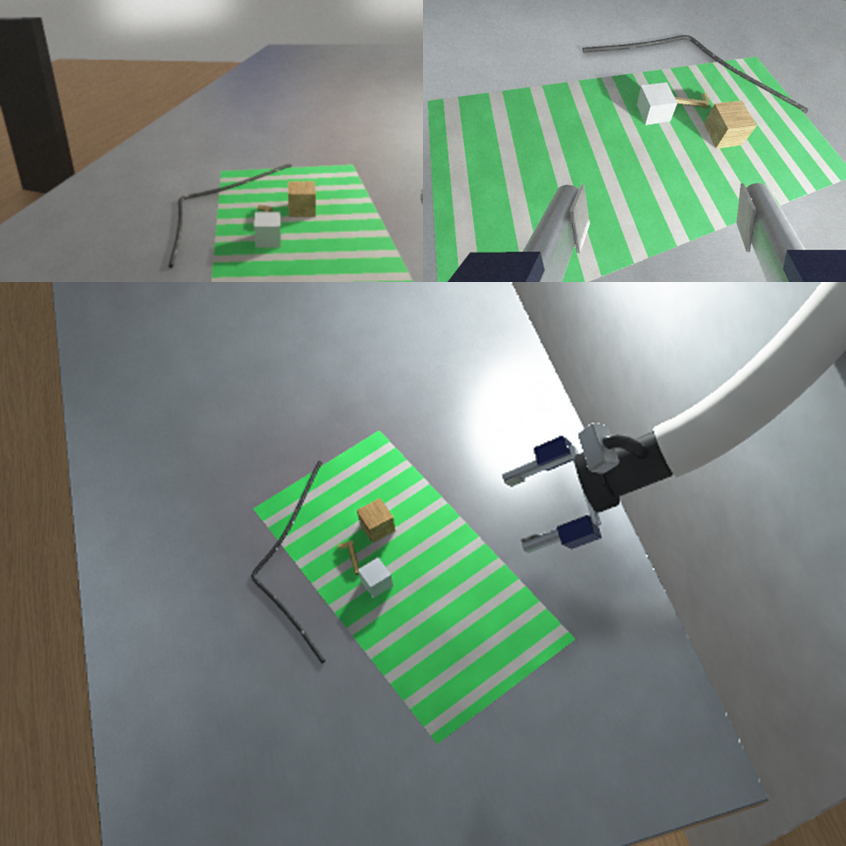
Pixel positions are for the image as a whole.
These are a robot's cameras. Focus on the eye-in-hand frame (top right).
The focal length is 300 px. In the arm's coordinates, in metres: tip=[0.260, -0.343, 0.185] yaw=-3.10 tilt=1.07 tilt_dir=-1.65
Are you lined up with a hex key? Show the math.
Hex key: pixel (695, 101)
Where the gripper would land, going straight down: (627, 271)
Gap right in the picture ≈ 0.073 m
Gap up in the picture ≈ 0.203 m
Picture right, in the arm's axes = (cos(yaw), sin(yaw)) = (cos(-3.10), sin(-3.10)) = (-0.999, -0.042)
Picture up, in the arm's axes = (-sin(yaw), cos(yaw)) = (0.042, -0.999)
Move = gap right × picture right + gap up × picture up = 0.073 × (-0.999, -0.042) + 0.203 × (0.042, -0.999) = (-0.064, -0.206) m
New position = tip + move = (0.260, -0.343) + (-0.064, -0.206) = (0.196, -0.549) m
Distance to move = √((-0.064)² + (-0.206)²) = 0.216 m
Lined up (within 0.02 m)? 0.216 ≥ 0.02, so no
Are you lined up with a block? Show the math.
Block: pixel (656, 103)
Where the gripper would land, going straight down: (627, 271)
Gap right in the picture ≈ 0.019 m
Gap up in the picture ≈ 0.167 m
Picture right, in the arm's axes = (cos(yaw), sin(yaw)) = (cos(-3.10), sin(-3.10)) = (-0.999, -0.042)
Picture up, in the arm's axes = (-sin(yaw), cos(yaw)) = (0.042, -0.999)
Move = gap right × picture right + gap up × picture up = 0.019 × (-0.999, -0.042) + 0.167 × (0.042, -0.999) = (-0.012, -0.168) m
New position = tip + move = (0.260, -0.343) + (-0.012, -0.168) = (0.248, -0.511) m
Distance to move = √((-0.012)² + (-0.168)²) = 0.168 m
Lined up (within 0.02 m)? 0.168 ≥ 0.02, so no
